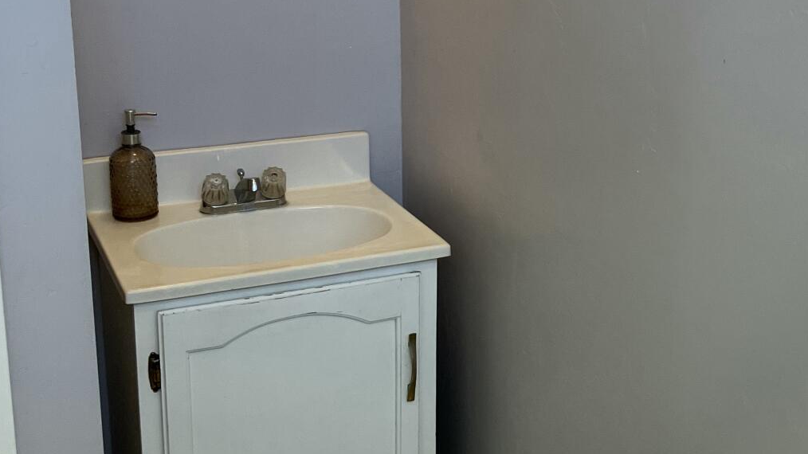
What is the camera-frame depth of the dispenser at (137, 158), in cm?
217.5
